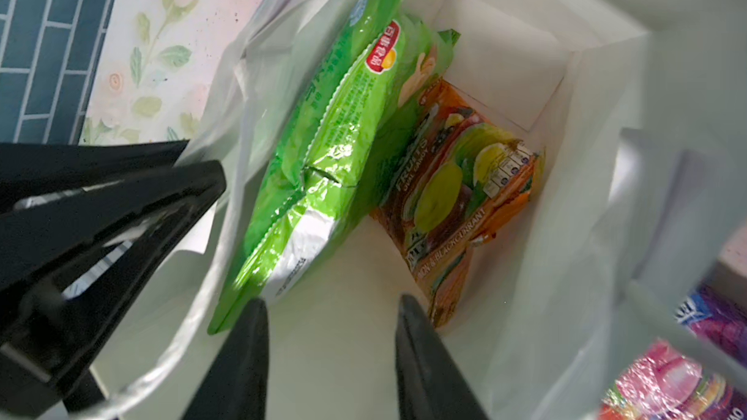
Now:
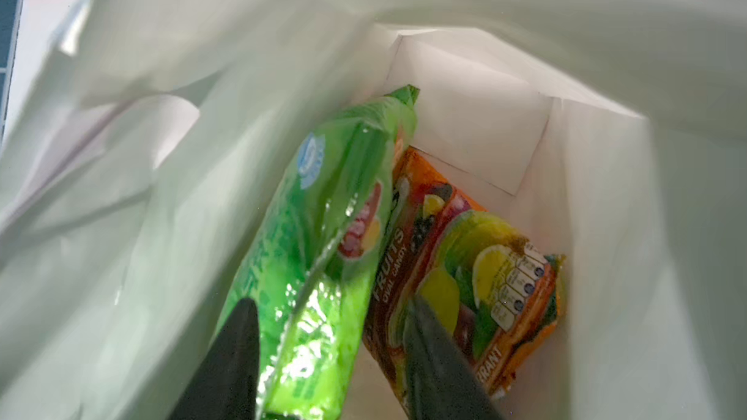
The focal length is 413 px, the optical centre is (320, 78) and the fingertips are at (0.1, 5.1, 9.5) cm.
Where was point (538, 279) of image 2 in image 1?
[523, 164]
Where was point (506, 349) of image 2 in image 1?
[489, 209]
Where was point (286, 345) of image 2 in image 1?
[326, 124]
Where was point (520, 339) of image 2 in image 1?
[500, 203]
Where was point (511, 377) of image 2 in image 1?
[490, 233]
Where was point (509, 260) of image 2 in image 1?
[504, 152]
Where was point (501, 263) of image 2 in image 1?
[498, 154]
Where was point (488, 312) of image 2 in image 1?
[481, 188]
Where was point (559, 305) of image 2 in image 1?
[534, 187]
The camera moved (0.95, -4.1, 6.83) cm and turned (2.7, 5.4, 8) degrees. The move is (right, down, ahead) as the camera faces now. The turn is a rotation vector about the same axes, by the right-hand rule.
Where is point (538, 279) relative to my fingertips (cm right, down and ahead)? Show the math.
Same point in image 1: (523, 164)
Lens distortion: small
Without the rotation = (523, 164) rotated by (-2.7, -5.4, -8) degrees = (489, 155)
Parallax in y = 155 - 279 = -124 px
Pixels from centre = 155 - 78 = 77 px
Depth = (focal length · move down - pixels from centre · move ahead) / parallax = (413 · (-4.1) - 77 · 6.83) / (-124) = (-1693.3 - 525.91) / (-124) = -2219.21 / (-124) = 17.9 cm
Right of the camera ≈ 9.5 cm
Down from the camera ≈ 8.1 cm
Offset = (right, down, depth) - fingertips = (9.5, 8.1, 17.9) - (0.1, 5.1, 9.5) = (9.4, 3.0, 8.4) cm
Is that point where the fingertips would close? no
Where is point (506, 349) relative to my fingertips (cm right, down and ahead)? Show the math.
Same point in image 1: (489, 209)
Lens distortion: small
Without the rotation = (489, 209) rotated by (-2.7, -5.4, -8) degrees = (465, 204)
Parallax in y = 204 - 349 = -145 px
Pixels from centre = 204 - 78 = 126 px
Depth = (focal length · move down - pixels from centre · move ahead) / parallax = (413 · (-4.1) - 126 · 6.83) / (-145) = (-1693.3 - 860.58) / (-145) = -2553.88 / (-145) = 17.6 cm
Right of the camera ≈ 7.9 cm
Down from the camera ≈ 10.8 cm
Offset = (right, down, depth) - fingertips = (7.9, 10.8, 17.6) - (0.1, 5.1, 9.5) = (7.8, 5.7, 8.1) cm
Is that point where the fingertips would close? no
